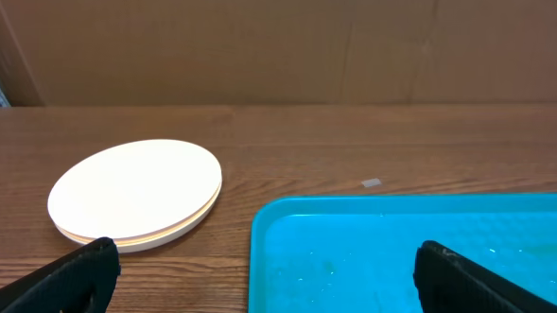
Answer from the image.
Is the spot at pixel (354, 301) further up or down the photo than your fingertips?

Down.

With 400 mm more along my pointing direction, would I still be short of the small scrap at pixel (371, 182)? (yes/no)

No.

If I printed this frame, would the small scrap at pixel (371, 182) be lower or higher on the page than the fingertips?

Higher.

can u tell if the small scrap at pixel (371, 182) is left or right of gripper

Right.

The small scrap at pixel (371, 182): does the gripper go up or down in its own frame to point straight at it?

Down.

